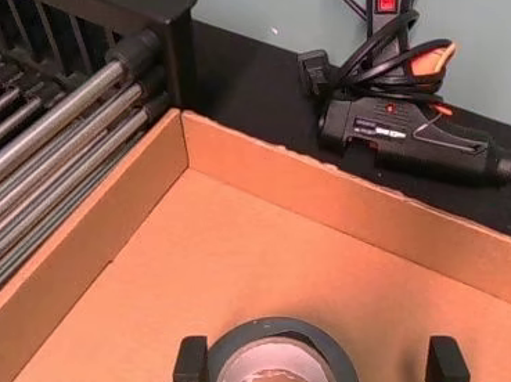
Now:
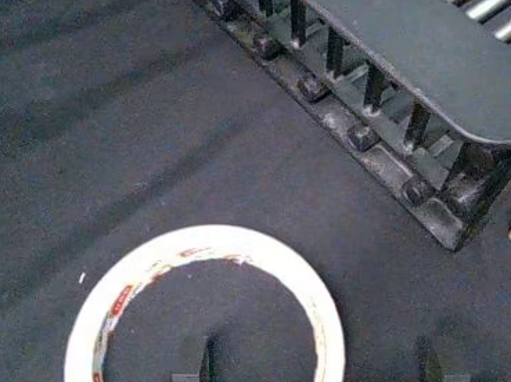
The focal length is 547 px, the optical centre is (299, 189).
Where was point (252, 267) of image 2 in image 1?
out of view
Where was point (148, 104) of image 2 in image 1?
out of view
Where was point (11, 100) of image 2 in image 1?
out of view
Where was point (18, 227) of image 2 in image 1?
out of view
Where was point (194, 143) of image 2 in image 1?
out of view
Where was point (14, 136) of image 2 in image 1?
out of view
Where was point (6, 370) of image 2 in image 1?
out of view
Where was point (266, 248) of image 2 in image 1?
out of view
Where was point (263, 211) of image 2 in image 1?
out of view
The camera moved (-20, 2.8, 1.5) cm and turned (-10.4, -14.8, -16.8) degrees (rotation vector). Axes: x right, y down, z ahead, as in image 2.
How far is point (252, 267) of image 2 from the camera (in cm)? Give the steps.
Match in image 1: out of view, so can't triangulate
Depth by eye ≈ 20.7 cm
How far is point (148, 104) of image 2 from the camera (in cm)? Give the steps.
Match in image 1: out of view, so can't triangulate
Depth by eye ≈ 24.7 cm
